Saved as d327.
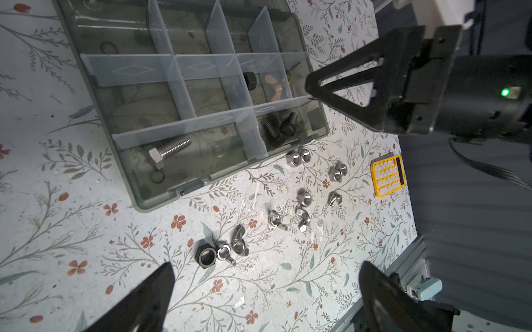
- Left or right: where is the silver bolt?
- left
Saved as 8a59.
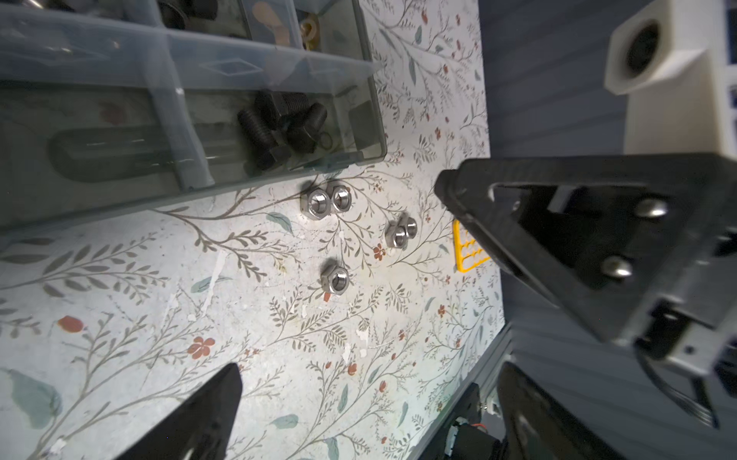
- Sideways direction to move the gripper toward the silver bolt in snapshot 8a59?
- right
